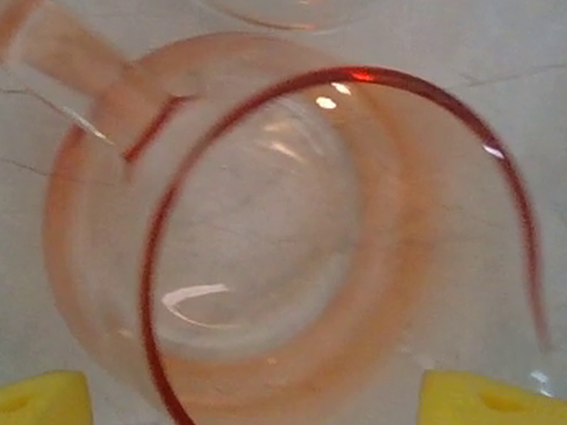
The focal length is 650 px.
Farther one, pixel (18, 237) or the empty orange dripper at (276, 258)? The empty orange dripper at (276, 258)
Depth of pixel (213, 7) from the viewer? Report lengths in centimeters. 18.2 centimeters
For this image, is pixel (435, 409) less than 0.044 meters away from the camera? No
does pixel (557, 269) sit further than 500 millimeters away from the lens No
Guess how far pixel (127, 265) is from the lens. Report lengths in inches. 7.2 inches
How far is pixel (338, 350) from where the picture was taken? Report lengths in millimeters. 210 millimeters
